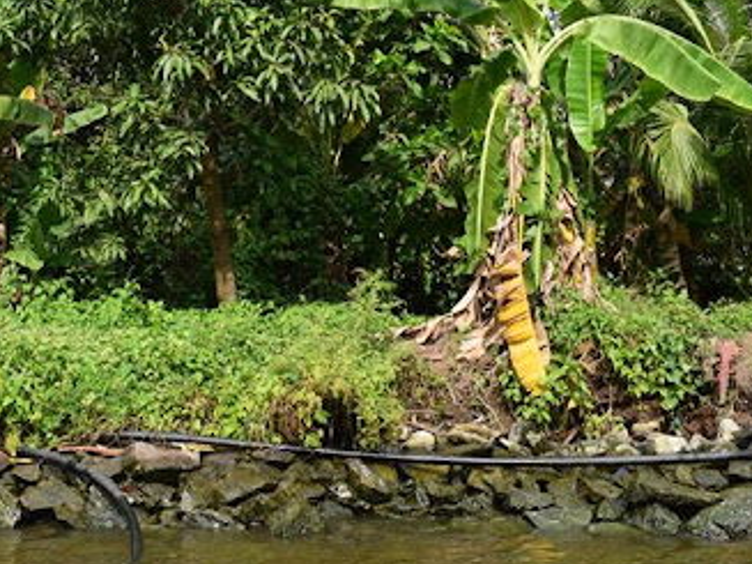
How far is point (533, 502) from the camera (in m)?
8.078
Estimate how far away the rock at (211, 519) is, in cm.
802.3
